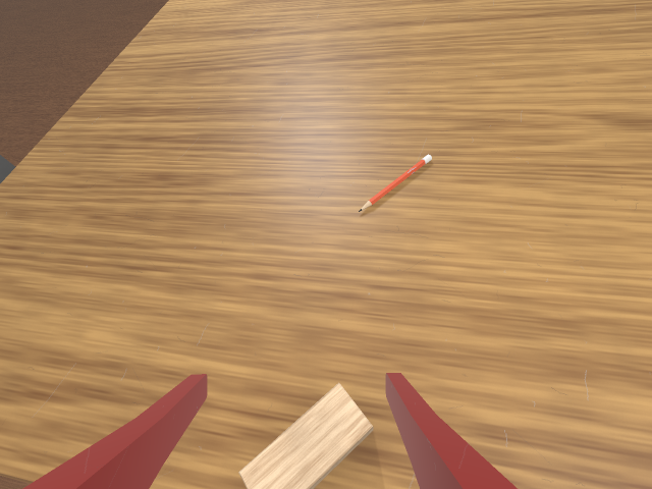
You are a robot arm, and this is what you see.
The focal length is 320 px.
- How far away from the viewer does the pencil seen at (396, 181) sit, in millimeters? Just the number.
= 398
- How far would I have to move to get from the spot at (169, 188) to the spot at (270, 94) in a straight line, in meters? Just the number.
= 0.24
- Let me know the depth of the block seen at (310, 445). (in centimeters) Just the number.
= 23
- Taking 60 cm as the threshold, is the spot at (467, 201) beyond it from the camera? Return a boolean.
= false
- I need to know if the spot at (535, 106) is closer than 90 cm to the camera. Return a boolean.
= true
